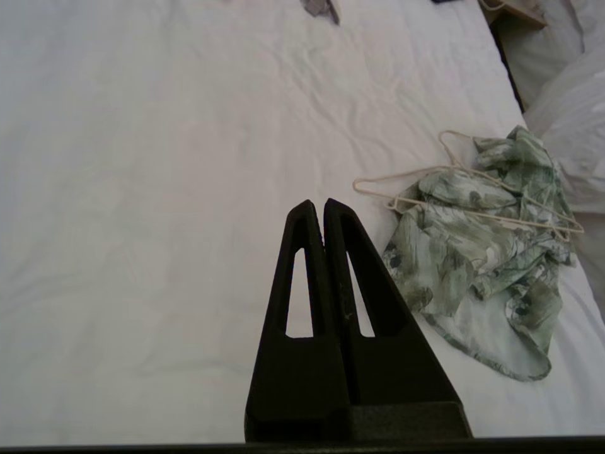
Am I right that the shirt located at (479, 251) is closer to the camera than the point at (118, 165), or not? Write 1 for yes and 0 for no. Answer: 0
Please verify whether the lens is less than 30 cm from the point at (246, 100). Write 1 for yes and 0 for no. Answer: 0
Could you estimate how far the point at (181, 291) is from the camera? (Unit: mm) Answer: Around 433 mm
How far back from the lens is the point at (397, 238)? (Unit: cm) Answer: Around 57.2 cm
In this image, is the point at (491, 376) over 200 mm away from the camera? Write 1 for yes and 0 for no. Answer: 1
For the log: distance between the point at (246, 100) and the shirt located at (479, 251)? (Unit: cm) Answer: Around 40.3 cm
